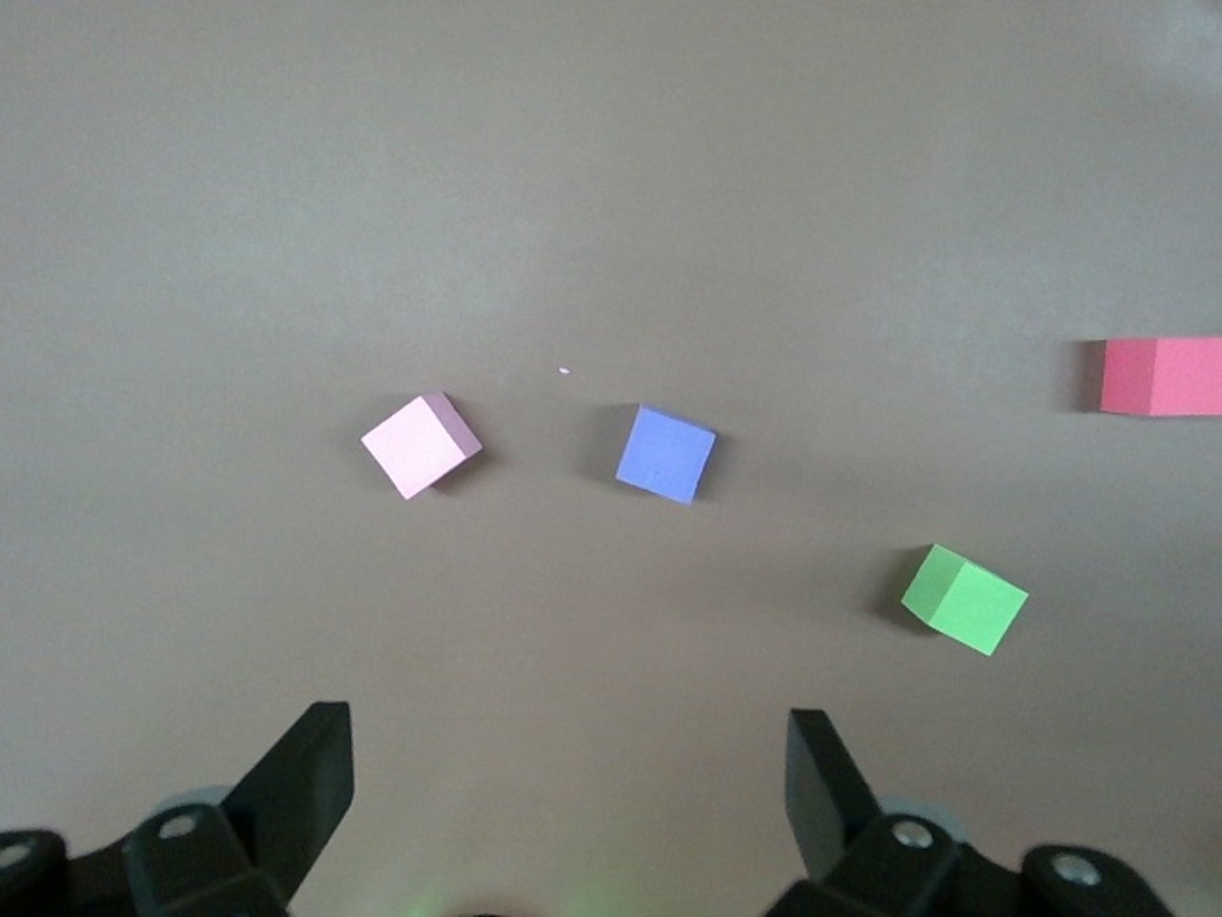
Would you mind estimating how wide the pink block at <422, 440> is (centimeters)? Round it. about 7 centimeters
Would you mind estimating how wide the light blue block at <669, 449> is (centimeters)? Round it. about 6 centimeters
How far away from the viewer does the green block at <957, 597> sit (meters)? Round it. about 0.59 meters
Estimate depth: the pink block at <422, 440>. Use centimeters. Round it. about 57 centimeters
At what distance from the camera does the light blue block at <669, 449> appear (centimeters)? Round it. about 57 centimeters
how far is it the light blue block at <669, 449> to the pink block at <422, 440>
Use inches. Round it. about 7 inches
